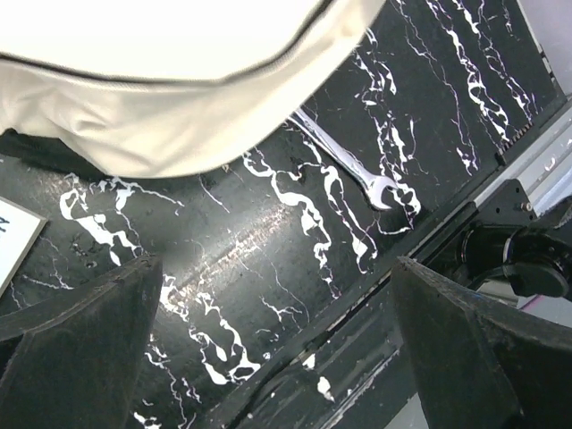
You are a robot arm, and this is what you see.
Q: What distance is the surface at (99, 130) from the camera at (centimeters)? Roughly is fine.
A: 24 centimeters, roughly.
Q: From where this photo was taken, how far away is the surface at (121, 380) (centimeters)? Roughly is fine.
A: The depth is 11 centimeters.
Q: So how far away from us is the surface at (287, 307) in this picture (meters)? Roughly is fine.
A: 0.36 meters or so.
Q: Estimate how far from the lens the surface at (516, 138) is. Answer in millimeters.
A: 469 millimeters, roughly.
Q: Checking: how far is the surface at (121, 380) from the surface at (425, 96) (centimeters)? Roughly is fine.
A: That's roughly 40 centimeters.
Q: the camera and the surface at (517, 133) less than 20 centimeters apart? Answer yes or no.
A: No
